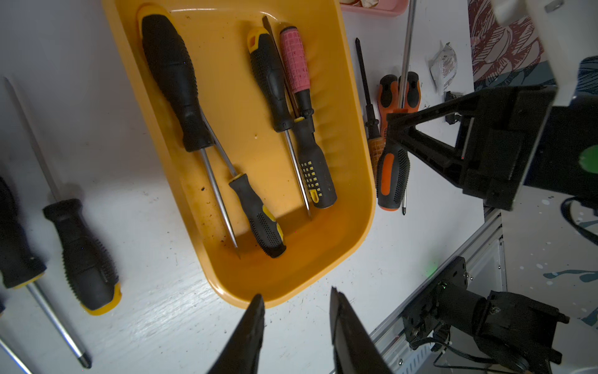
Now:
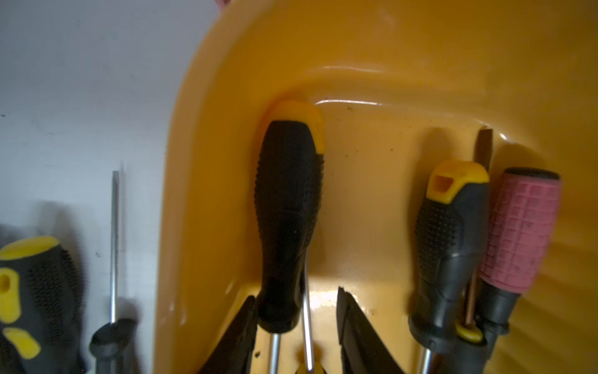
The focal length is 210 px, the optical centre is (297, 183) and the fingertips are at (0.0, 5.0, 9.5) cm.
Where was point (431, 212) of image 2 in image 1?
[254, 57]
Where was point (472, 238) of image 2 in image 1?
[272, 61]
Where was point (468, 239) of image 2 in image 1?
[271, 62]
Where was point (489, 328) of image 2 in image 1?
[306, 113]
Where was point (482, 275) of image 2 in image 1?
[293, 89]
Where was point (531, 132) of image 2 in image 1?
[281, 12]
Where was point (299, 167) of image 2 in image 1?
[165, 37]
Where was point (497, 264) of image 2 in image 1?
[294, 79]
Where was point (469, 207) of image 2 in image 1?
[264, 46]
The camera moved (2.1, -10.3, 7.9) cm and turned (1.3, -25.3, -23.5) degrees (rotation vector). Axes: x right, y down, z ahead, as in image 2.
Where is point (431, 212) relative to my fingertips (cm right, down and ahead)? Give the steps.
In image 1: (254, 57)
Lens distortion: small, but non-square pixels can throw off triangulation
Depth by eye ≈ 9.8 cm
Right of the camera = (x - centre x) * depth / focal length = (431 - 297) * 9.8 / 210 = 6.3 cm
Down from the camera = (y - centre y) * depth / focal length = (212 - 183) * 9.8 / 210 = 1.4 cm
From the fingertips = (right, down, depth) - fingertips = (6.3, 1.4, 9.8) - (0.0, 5.0, 9.5) = (6.3, -3.6, 0.3) cm
Would the fingertips close on that exact spot? no
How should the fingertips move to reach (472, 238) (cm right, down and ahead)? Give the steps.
In image 1: (272, 61)
Lens distortion: small, but non-square pixels can throw off triangulation
Depth by eye ≈ 9.1 cm
Right of the camera ≈ 7.6 cm
Down from the camera ≈ 2.2 cm
From the fingertips = (right, down, depth) - fingertips = (7.6, 2.2, 9.1) - (0.0, 5.0, 9.5) = (7.6, -2.8, -0.4) cm
Would the fingertips close on that exact spot? no
